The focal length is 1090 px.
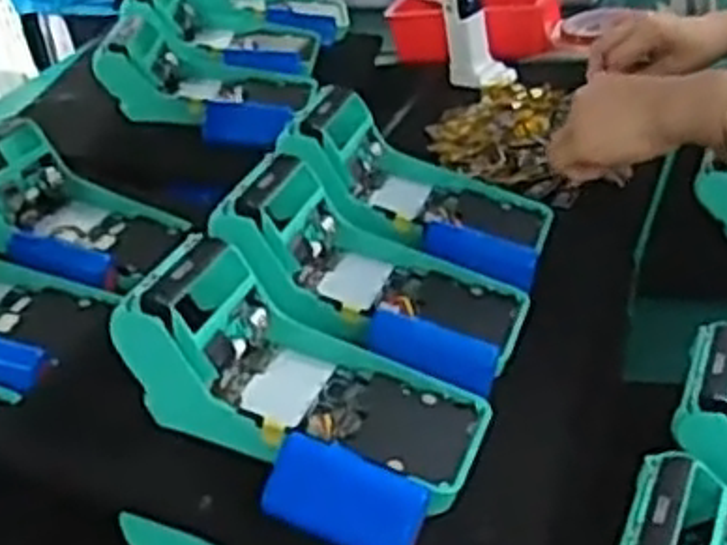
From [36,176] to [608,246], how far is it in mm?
398

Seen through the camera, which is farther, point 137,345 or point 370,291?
point 370,291

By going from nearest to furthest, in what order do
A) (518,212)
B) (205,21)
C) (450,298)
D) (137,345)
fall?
(137,345) → (450,298) → (518,212) → (205,21)

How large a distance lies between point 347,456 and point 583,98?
0.365 m

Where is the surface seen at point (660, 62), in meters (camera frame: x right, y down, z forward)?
(0.259, -0.183, 0.922)

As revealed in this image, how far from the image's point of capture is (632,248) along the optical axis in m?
0.744

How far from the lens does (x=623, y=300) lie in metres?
0.700

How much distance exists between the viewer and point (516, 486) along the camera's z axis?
527 mm

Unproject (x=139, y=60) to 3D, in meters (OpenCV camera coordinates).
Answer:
(-0.180, -0.172, 0.889)

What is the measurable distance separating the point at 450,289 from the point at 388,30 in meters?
0.592

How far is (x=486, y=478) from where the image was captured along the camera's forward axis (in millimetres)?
526

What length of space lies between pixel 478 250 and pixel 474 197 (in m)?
0.079

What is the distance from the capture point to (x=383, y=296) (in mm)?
617

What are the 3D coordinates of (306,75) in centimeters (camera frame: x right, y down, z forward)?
(-5.0, -17.4, 96.0)

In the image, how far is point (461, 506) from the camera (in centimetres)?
50.6

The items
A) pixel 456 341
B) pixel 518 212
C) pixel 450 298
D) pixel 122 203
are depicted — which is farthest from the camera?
pixel 122 203

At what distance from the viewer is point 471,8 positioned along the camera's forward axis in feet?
3.304

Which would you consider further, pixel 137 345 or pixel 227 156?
pixel 227 156

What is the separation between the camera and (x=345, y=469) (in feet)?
1.563

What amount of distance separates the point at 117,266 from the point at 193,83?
289 millimetres

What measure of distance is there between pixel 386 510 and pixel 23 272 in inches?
13.32

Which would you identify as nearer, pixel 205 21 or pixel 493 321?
pixel 493 321

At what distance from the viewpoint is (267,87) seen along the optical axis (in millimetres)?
951
